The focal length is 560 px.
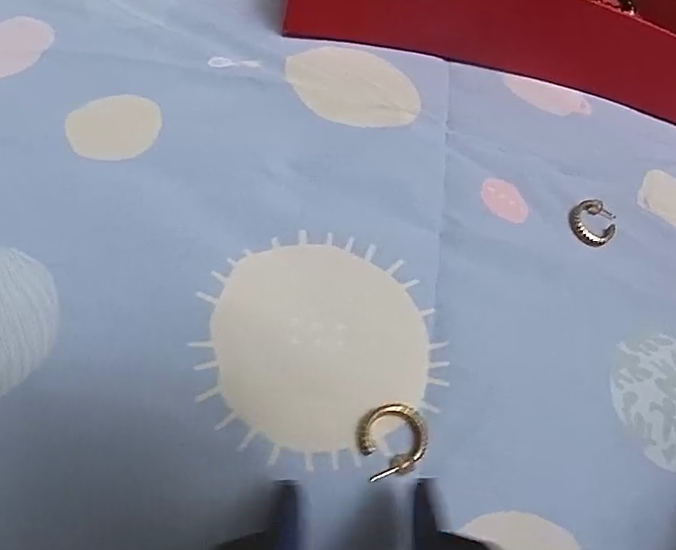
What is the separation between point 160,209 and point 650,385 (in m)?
0.166

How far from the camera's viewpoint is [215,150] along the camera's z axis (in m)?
0.175

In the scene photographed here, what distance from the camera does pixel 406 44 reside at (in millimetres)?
218

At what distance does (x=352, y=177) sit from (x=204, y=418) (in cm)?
9.0

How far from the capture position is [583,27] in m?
0.203

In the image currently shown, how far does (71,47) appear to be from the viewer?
19.2 centimetres

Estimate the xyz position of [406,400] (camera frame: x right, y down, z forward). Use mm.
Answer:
(18, 33, 143)

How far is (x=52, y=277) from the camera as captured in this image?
142mm

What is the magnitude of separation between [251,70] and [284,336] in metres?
0.109

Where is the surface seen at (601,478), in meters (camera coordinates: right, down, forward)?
(0.077, 0.057, 0.141)

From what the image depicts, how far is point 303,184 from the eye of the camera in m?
0.174

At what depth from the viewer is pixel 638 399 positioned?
15.7 centimetres

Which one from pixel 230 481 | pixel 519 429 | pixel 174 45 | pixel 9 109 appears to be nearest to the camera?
pixel 230 481

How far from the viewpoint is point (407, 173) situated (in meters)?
0.185

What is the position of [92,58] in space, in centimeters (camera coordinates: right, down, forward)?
(-9.5, -8.7, 19.0)

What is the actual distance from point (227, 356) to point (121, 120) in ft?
0.309

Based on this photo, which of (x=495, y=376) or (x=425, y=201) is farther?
(x=425, y=201)

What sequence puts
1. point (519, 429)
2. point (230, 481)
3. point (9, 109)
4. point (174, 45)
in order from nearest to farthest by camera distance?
point (230, 481) < point (519, 429) < point (9, 109) < point (174, 45)

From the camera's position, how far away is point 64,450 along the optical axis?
120 mm

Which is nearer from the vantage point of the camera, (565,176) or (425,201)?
(425,201)

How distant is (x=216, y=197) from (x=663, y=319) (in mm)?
159

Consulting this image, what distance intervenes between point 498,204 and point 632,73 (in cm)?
11.5

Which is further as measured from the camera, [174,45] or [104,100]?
[174,45]
